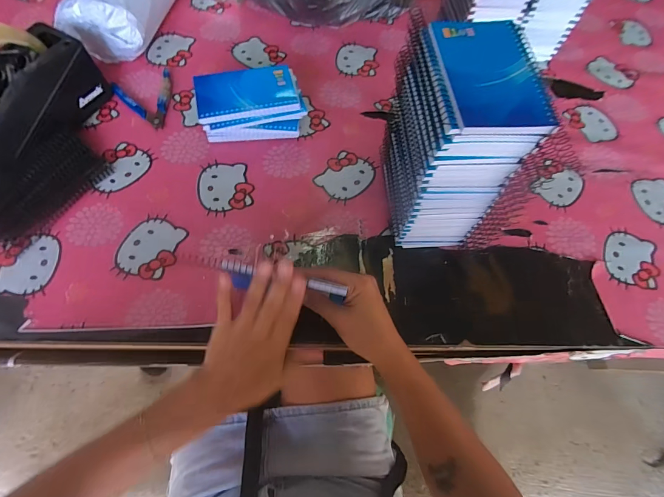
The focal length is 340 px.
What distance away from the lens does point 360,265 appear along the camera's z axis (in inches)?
17.48

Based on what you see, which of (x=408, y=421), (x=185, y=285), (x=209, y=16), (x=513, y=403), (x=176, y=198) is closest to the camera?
(x=408, y=421)

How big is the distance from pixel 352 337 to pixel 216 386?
145mm

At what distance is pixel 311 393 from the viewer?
49.2 centimetres

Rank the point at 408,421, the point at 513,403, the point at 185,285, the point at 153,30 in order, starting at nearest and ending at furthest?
1. the point at 408,421
2. the point at 185,285
3. the point at 153,30
4. the point at 513,403

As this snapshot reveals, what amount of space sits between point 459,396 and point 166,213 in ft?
3.73

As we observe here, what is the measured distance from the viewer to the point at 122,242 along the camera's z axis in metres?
0.44

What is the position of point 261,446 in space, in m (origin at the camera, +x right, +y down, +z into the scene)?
(-0.094, 0.265, 0.460)

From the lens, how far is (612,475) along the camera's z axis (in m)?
1.20

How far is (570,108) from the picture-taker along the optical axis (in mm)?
585

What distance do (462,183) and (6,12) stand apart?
2.700ft

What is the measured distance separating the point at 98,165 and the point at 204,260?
0.21m

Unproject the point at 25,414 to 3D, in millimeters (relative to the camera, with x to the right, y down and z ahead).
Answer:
(-1008, 548, 1134)

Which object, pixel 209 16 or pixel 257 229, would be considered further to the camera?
pixel 209 16

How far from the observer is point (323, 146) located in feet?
1.71

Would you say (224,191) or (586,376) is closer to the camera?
(224,191)

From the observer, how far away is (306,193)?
0.49 meters

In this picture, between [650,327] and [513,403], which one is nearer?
[650,327]

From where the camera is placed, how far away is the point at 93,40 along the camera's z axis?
0.54 meters

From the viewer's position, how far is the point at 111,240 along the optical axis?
440mm

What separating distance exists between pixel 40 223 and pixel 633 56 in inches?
40.34

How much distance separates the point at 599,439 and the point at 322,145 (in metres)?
1.48

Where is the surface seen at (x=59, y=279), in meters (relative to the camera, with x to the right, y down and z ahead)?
(-0.330, 0.037, 0.416)
